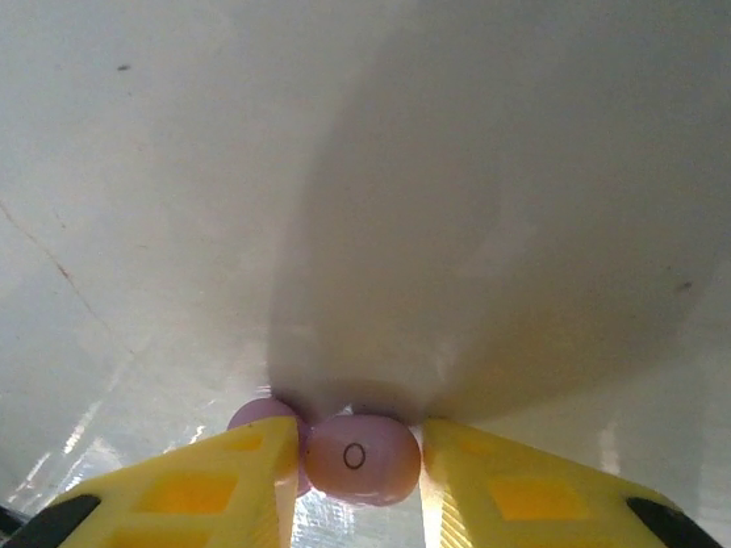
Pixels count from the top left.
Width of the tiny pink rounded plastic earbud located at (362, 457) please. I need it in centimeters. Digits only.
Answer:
2.0
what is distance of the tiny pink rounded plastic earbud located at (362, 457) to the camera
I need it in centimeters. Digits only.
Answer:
8.7
